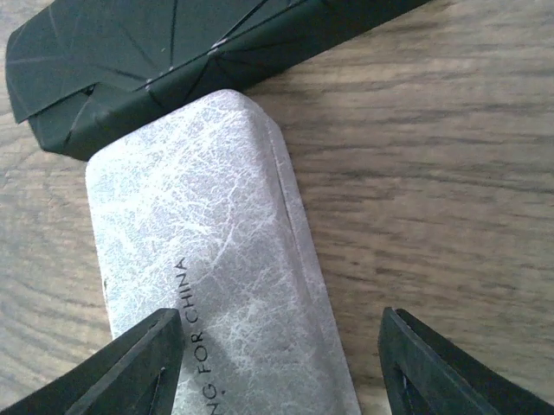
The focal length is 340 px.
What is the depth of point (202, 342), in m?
0.094
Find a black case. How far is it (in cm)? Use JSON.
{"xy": [97, 68], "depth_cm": 11.5}
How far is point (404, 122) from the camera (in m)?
0.109
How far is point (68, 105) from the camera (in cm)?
12.3
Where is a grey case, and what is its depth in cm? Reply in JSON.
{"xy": [202, 235], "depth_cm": 9.6}
